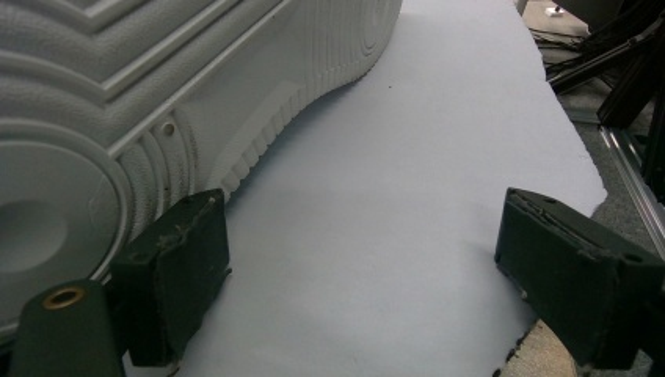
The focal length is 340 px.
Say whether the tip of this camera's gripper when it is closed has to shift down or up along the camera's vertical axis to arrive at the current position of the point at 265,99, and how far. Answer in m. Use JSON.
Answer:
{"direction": "up", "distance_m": 0.034}

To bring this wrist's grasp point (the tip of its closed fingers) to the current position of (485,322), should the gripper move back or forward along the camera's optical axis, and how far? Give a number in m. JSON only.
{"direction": "back", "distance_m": 0.022}

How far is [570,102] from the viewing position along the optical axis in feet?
4.060

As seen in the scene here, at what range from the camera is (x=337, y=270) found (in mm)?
101

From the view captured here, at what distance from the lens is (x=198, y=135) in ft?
0.279

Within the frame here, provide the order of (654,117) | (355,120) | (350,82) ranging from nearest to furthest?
(355,120) → (350,82) → (654,117)

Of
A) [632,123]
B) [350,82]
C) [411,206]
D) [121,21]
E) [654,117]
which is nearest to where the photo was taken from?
[121,21]

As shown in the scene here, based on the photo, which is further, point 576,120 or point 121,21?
point 576,120

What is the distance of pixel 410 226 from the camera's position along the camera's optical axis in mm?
112

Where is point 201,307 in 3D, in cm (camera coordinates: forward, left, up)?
(7.1, 2.7, -2.5)

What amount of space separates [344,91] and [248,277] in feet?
0.336

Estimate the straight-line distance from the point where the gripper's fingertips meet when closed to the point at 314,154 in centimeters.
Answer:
3.4

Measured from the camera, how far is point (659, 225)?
0.875 m

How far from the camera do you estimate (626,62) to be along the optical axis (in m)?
1.062

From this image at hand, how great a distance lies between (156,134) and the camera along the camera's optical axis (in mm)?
74

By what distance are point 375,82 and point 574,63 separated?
1.438 meters

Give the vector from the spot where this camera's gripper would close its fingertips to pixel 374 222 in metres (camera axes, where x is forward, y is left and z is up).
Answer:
(0.000, -0.005, -0.005)

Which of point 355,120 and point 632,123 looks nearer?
point 355,120

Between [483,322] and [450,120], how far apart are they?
0.090m

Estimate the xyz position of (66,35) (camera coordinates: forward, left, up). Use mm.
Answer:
(54, 42, 24)

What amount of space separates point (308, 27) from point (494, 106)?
0.313 ft

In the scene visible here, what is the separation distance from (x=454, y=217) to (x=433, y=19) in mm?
164

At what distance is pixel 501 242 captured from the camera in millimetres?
90

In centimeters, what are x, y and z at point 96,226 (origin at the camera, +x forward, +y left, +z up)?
(6.8, 4.7, -0.8)

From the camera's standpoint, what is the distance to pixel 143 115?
6.9 cm

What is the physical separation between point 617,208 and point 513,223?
3.616 ft
